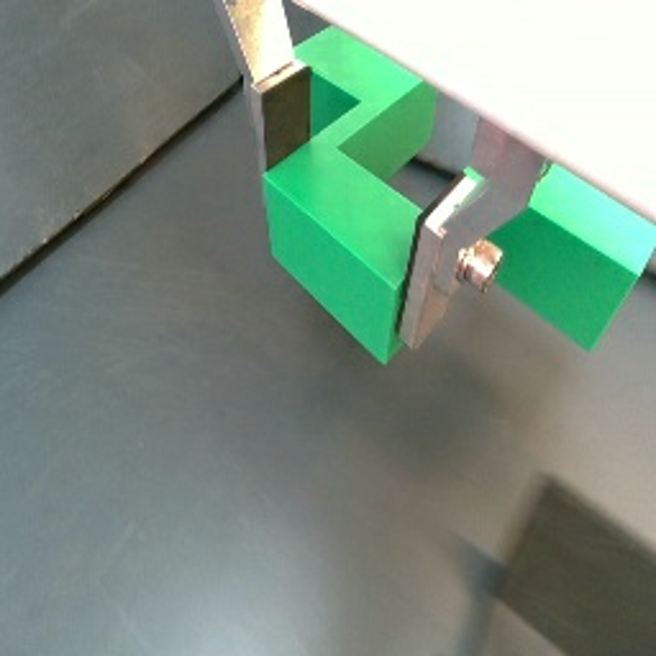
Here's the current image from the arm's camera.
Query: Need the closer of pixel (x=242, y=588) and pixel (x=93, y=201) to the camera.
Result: pixel (x=242, y=588)
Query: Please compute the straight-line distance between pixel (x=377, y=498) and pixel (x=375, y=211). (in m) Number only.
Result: 0.092
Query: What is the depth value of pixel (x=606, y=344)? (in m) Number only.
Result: 0.212
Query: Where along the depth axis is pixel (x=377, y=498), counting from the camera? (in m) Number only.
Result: 0.174
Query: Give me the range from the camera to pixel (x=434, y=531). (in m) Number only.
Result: 0.168
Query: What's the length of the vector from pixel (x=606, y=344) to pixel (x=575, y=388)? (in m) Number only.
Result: 0.032
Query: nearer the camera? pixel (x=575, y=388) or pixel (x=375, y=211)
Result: pixel (x=375, y=211)
